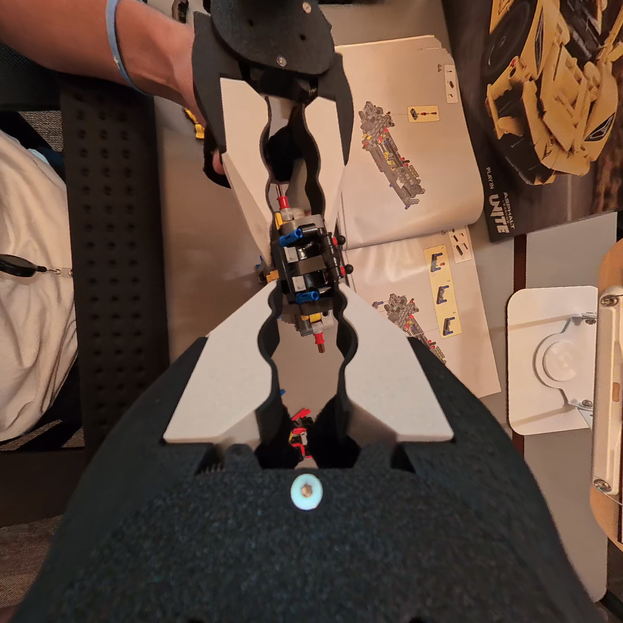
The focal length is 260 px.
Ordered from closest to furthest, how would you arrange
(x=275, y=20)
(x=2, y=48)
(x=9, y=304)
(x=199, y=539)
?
(x=199, y=539)
(x=275, y=20)
(x=9, y=304)
(x=2, y=48)

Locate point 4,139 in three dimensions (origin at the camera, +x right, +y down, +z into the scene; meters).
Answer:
(-0.365, -0.205, 0.310)

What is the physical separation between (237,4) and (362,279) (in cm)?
27.9

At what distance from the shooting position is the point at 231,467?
56mm

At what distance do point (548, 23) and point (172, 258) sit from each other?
474mm

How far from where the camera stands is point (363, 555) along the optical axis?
0.042 m

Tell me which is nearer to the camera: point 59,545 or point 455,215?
point 59,545

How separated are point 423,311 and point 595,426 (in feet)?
0.686

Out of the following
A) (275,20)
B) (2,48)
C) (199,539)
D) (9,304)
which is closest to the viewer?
(199,539)

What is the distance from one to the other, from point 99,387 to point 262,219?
1.044ft

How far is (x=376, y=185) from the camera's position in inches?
14.05

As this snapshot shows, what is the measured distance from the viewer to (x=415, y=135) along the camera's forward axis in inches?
14.30

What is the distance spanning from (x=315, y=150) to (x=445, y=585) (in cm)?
18.7

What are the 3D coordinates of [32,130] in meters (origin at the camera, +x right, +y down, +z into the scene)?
(-0.468, -0.304, 0.439)

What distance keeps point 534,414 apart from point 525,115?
411 millimetres

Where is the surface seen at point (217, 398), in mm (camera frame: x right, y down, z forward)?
(-26, 24, 72)

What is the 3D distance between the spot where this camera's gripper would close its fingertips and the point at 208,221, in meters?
0.254

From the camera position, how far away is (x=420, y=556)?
0.042m

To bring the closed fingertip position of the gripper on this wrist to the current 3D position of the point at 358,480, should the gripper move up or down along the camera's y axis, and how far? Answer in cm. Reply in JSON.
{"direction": "down", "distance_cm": 4.8}

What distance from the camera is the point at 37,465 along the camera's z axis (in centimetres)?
34.3

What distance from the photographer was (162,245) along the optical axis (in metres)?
0.330

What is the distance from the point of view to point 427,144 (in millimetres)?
362

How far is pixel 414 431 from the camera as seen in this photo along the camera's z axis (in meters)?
0.064

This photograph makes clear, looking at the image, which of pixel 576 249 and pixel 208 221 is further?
pixel 576 249

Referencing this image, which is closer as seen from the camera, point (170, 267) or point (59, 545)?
point (59, 545)

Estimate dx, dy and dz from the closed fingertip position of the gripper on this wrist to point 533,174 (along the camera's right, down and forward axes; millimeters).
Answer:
(262, -146, 155)

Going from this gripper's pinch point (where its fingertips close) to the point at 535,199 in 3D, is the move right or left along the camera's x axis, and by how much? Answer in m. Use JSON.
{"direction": "right", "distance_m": 0.268}
